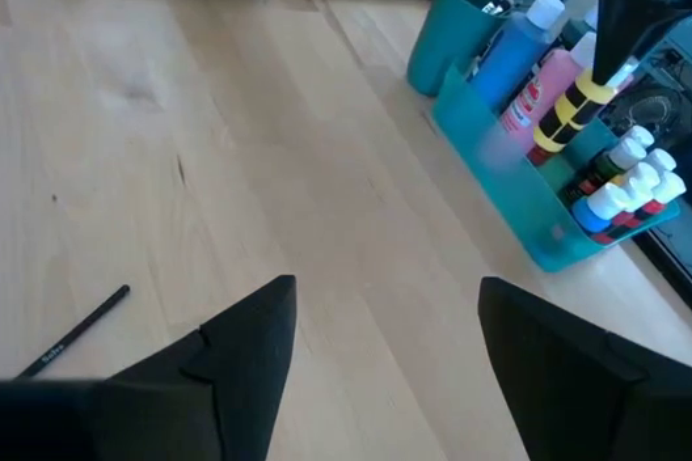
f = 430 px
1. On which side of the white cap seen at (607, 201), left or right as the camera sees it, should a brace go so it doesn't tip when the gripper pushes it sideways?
Right.
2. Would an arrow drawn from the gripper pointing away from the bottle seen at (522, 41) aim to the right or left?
Left.
